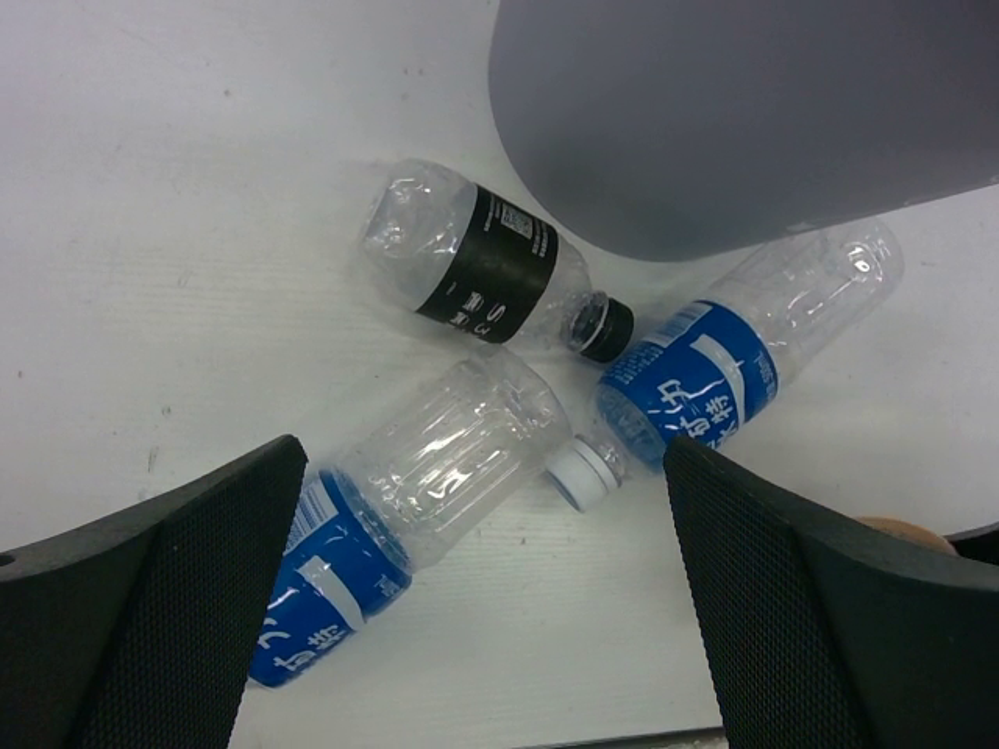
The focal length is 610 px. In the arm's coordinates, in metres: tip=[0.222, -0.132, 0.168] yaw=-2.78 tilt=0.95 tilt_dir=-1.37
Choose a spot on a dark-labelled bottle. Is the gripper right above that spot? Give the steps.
Dark-labelled bottle: at (492, 275)
Spot straight below the gripper: (431, 461)
Offset right in the picture ≈ 0.024 m
Offset up in the picture ≈ 0.077 m
Picture right, in the arm's axes = (cos(yaw), sin(yaw)) = (cos(-2.78), sin(-2.78)) = (-0.935, -0.354)
Picture up, in the arm's axes = (-sin(yaw), cos(yaw)) = (0.354, -0.935)
Move = offset right × picture right + offset up × picture up = 0.024 × (-0.935, -0.354) + 0.077 × (0.354, -0.935) = (0.005, -0.080) m
New position = tip + move = (0.222, -0.132) + (0.005, -0.080) = (0.227, -0.212) m
Distance to move = √(0.005² + (-0.080)²) = 0.080 m
Lined up (within 0.02 m)? 0.080 ≥ 0.02, so no
